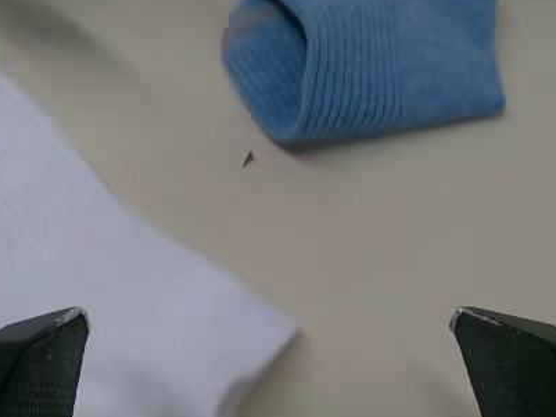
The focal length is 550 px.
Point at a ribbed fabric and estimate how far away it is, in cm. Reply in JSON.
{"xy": [357, 39], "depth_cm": 19.7}
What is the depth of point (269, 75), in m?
0.205
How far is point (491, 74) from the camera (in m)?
0.198
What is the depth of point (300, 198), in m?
0.186
